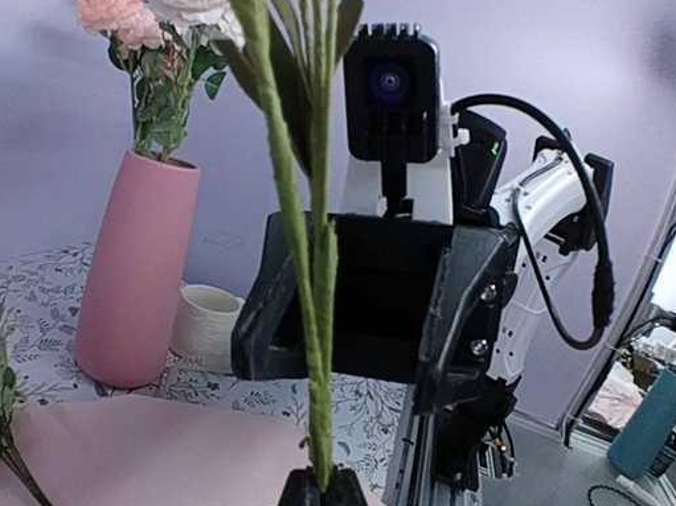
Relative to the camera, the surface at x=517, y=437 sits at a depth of 700 mm.
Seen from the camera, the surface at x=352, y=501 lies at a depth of 76 mm.
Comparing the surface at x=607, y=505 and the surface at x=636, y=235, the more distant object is the surface at x=636, y=235.
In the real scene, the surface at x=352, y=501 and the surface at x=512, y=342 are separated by 491 mm, point to point.
